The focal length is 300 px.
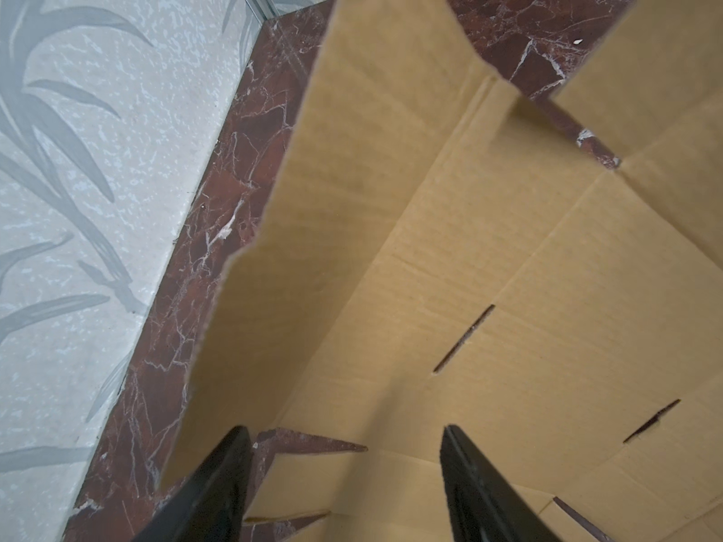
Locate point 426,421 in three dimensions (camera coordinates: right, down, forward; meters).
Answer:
(0.035, 0.078, 0.171)

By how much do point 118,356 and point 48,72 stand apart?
1.211ft

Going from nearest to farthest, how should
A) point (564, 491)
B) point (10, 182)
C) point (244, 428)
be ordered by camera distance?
point (244, 428) < point (564, 491) < point (10, 182)

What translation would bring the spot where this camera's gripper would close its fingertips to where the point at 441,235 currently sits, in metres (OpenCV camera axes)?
(0.034, -0.062, 0.018)

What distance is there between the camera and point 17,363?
35.5 centimetres

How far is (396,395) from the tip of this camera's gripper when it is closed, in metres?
0.068

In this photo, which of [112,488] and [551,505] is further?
[112,488]

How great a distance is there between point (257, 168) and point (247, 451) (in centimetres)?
44.7

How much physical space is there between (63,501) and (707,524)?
0.673 m

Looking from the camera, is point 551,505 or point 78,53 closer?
point 551,505

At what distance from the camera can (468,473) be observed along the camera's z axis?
2.95 inches

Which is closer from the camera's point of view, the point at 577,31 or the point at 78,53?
the point at 577,31

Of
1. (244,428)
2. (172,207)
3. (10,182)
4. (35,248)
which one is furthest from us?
(172,207)

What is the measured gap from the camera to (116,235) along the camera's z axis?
0.439 meters

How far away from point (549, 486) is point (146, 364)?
483 mm

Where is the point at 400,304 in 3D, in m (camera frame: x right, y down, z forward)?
(0.016, 0.013, 0.130)

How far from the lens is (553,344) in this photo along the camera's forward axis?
15.6 centimetres

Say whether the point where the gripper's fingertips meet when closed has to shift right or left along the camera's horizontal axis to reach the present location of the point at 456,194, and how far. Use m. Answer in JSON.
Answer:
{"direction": "right", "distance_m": 0.036}

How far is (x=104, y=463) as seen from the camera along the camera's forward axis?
0.393 metres

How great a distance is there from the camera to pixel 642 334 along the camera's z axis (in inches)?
6.20

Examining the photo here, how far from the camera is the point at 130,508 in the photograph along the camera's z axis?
356 mm

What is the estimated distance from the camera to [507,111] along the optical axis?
0.090 meters

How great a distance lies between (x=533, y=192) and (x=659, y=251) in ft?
0.236

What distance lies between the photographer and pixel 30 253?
357 mm

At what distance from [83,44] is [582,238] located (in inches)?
23.43

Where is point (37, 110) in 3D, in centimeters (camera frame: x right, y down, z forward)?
(-39.9, -18.5, 35.2)

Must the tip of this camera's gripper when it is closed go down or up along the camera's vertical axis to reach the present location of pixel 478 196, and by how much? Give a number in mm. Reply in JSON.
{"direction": "up", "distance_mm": 73}
